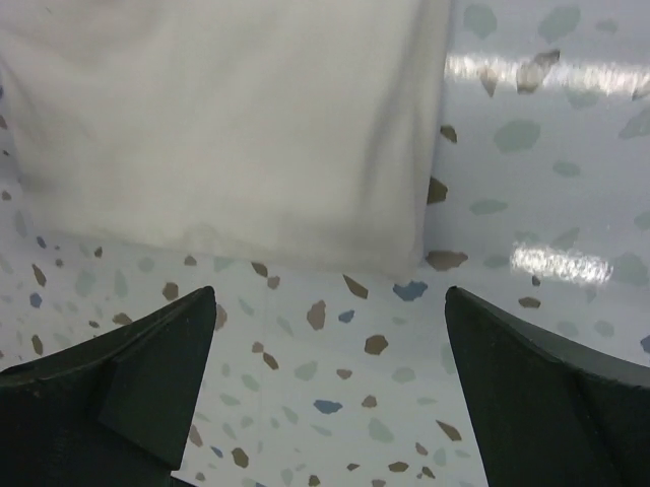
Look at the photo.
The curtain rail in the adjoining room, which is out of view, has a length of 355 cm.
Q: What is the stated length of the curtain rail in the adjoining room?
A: The stated length of the curtain rail is 355 cm.
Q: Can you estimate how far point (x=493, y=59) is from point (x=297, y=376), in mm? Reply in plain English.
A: From point (x=297, y=376) to point (x=493, y=59) it is 213 mm.
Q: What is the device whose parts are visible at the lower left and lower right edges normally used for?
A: It is normally used for grasping and holding objects.
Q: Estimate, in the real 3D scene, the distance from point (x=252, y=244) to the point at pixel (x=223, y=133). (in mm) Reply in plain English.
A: Point (x=252, y=244) and the point at pixel (x=223, y=133) are 66 mm apart.
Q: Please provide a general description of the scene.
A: A pale, plain piece of fabric lies on a light surface patterned with brown, green and blue-grey flecks. Two black gripper fingers extend into view from the lower corners.
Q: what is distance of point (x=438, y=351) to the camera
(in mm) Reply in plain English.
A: The picture puts point (x=438, y=351) at a depth of 227 mm.
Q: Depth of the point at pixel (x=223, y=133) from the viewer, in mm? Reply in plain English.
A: Relative to the camera, the point at pixel (x=223, y=133) sits at a depth of 227 mm.
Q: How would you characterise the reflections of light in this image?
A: Bright, glaring reflections appear on the surface towards the right side of the image.
